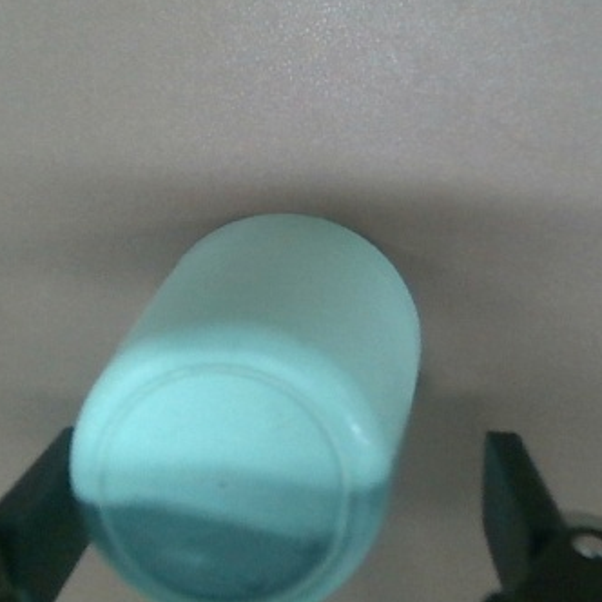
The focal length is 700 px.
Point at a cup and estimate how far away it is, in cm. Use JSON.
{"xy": [242, 423], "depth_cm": 11.2}
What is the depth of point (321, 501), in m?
0.113
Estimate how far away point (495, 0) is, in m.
0.189
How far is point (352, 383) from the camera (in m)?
0.116
